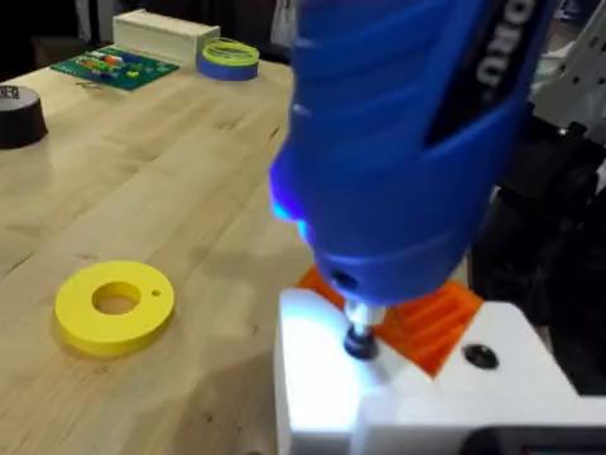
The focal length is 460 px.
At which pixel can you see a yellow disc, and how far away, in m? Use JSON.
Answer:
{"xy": [115, 303], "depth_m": 0.358}

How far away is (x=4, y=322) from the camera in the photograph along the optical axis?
0.325 meters

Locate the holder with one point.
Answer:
[414,379]

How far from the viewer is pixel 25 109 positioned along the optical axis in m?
0.517

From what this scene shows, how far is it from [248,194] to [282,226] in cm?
7.2

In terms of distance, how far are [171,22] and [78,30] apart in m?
1.861

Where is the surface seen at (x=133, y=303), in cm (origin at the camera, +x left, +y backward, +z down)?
(13.8, -36.1, 6.2)

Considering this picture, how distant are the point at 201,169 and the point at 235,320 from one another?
9.87 inches

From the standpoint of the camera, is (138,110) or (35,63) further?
(35,63)

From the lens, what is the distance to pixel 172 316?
0.363m

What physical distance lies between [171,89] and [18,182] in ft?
1.183

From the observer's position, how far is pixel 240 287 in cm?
40.5

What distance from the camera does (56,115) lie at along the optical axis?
617mm

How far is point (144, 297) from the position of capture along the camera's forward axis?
354 millimetres

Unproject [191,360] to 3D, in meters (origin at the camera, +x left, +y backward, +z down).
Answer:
(0.082, -0.332, 0.098)

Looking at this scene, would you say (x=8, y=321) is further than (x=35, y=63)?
No

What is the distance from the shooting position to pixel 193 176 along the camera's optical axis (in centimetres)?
54.8

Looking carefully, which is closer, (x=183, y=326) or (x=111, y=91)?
(x=183, y=326)

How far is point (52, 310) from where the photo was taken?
344 millimetres
